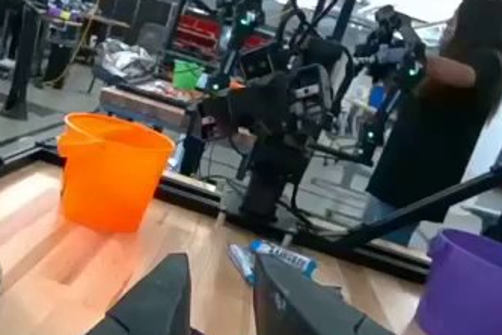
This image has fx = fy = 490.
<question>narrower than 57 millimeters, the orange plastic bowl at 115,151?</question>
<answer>no</answer>
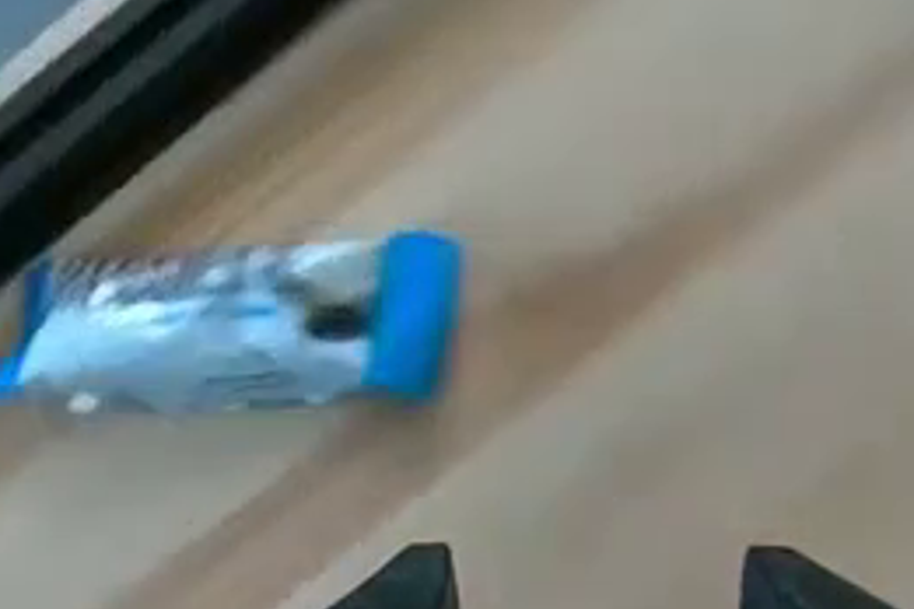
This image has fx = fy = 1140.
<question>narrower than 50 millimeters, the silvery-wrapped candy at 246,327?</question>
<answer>yes</answer>
